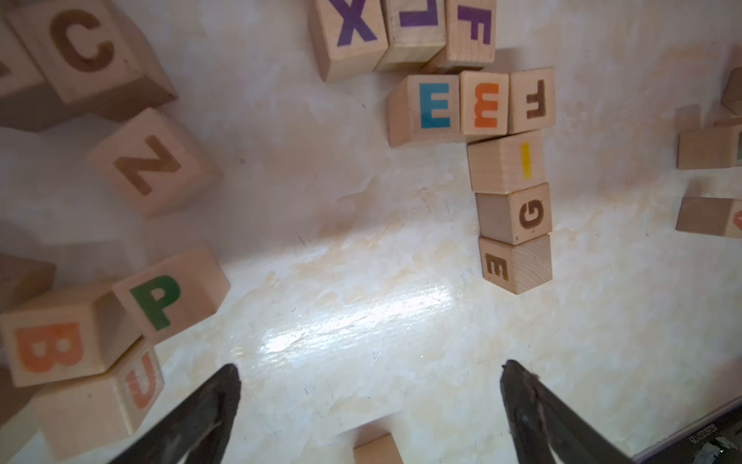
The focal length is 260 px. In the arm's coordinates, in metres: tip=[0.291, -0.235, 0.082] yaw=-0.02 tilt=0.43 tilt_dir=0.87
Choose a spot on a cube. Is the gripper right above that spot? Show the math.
Cube: pixel (171, 295)
Going straight down, the gripper lands at: (335, 298)
Gap right in the image ≈ -0.074 m
Gap up in the image ≈ 0.022 m
Image right, in the arm's axes = (cos(yaw), sin(yaw)) = (cos(-0.02), sin(-0.02)) = (1.000, -0.020)
Image up, in the arm's axes = (-sin(yaw), cos(yaw)) = (0.020, 1.000)
Move = gap right · image right + gap up · image up = -0.074 · (1.000, -0.020) + 0.022 · (0.020, 1.000) = (-0.074, 0.023) m
New position = tip + move = (0.291, -0.235) + (-0.074, 0.023) = (0.217, -0.212) m
Length of the move = √((-0.074)² + 0.023²) = 0.077 m
Lined up (within 0.02 m)? 0.077 ≥ 0.02, so no
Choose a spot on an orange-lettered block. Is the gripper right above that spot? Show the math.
Orange-lettered block: pixel (91, 411)
Going straight down, the gripper lands at: (335, 298)
Gap right in the image ≈ -0.108 m
Gap up in the image ≈ -0.023 m
Image right, in the arm's axes = (cos(yaw), sin(yaw)) = (cos(-0.02), sin(-0.02)) = (1.000, -0.020)
Image up, in the arm's axes = (-sin(yaw), cos(yaw)) = (0.020, 1.000)
Move = gap right · image right + gap up · image up = -0.108 · (1.000, -0.020) + (-0.023) · (0.020, 1.000) = (-0.108, -0.021) m
New position = tip + move = (0.291, -0.235) + (-0.108, -0.021) = (0.183, -0.256) m
Length of the move = √((-0.108)² + (-0.021)²) = 0.110 m
Lined up (within 0.02 m)? 0.110 ≥ 0.02, so no
